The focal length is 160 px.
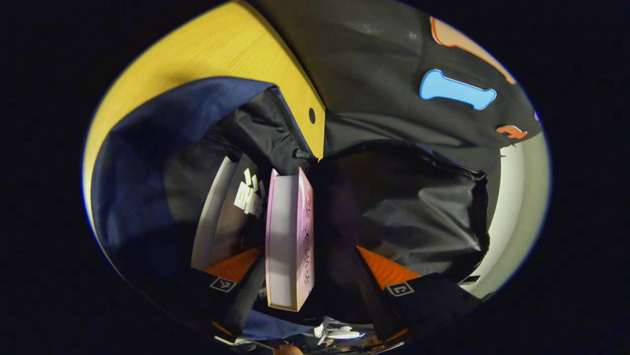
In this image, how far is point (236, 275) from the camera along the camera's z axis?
72 mm

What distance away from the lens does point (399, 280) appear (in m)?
0.068

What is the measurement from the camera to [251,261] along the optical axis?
0.095 m

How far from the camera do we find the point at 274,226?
0.346 ft

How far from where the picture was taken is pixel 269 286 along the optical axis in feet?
0.270

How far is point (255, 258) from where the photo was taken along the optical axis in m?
0.101

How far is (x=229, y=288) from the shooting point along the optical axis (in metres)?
0.056

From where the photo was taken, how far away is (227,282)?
62 mm

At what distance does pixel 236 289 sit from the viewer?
5.8cm
